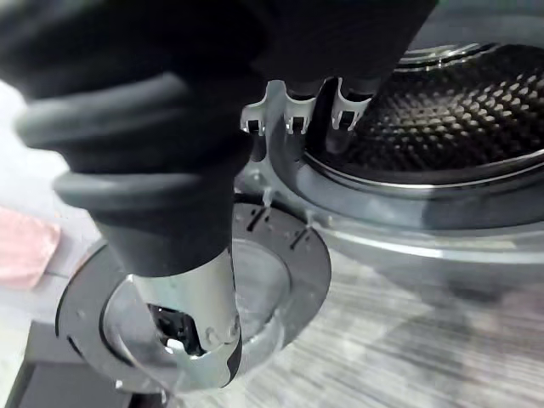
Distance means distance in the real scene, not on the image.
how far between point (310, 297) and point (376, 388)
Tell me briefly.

342 millimeters or so.

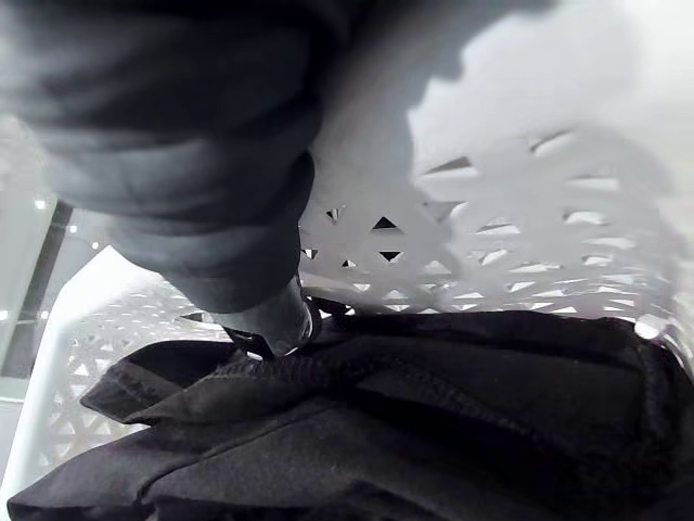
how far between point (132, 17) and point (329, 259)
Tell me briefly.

67 millimeters or so.

